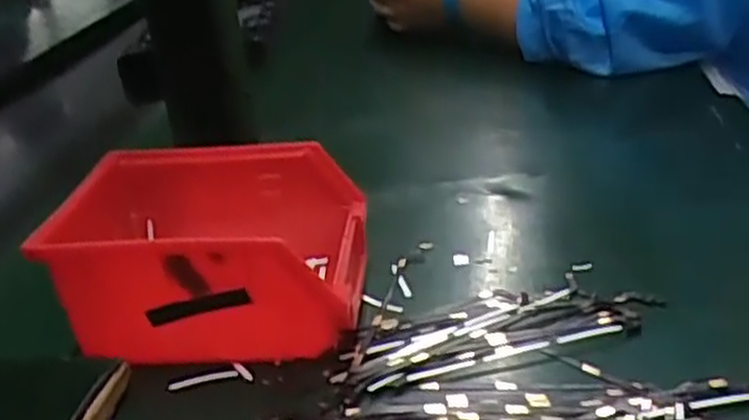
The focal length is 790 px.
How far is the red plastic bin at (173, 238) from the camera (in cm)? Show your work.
Edge pixels: (21, 251), (366, 234)
Real span ≈ 17.3 cm
Apparent span = √((366 - 21)² + (251 - 234)²) = 345 px
Depth = focal length · real span / apparent span = 790 · 17.3 / 345 = 39.6 cm
